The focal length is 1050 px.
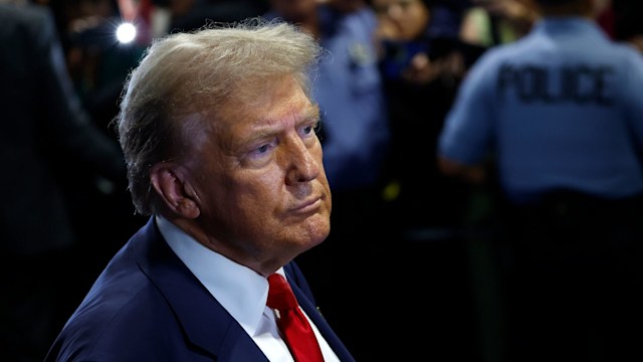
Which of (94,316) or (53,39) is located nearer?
(94,316)

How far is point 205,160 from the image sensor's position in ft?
5.90

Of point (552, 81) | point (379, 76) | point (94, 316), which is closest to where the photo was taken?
point (94, 316)

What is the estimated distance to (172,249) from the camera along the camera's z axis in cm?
185

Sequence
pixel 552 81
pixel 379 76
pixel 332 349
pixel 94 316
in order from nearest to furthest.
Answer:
pixel 94 316
pixel 332 349
pixel 552 81
pixel 379 76

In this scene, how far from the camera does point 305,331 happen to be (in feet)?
6.39

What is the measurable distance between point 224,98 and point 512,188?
7.41 feet

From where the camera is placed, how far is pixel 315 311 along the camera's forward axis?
2.10 metres

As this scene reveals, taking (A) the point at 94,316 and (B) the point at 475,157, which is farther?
(B) the point at 475,157

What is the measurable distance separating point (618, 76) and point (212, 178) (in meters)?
2.16

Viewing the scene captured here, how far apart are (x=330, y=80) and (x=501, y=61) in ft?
2.41

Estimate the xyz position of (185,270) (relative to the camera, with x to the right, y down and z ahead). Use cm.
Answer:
(-24, 16, 182)

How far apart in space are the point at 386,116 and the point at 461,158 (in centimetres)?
51

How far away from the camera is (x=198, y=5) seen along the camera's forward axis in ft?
13.8

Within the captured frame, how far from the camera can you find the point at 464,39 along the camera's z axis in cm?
448

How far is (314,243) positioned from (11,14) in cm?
206

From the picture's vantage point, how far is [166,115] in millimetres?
1761

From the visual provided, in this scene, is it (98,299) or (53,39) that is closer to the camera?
(98,299)

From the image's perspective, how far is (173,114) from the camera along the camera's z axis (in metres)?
1.76

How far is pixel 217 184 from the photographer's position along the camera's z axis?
181 cm

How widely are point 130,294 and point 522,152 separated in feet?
7.53

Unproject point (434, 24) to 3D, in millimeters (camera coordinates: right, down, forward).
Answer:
(508, -702, 4703)

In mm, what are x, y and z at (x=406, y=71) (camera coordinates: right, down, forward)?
(361, -464, 4453)
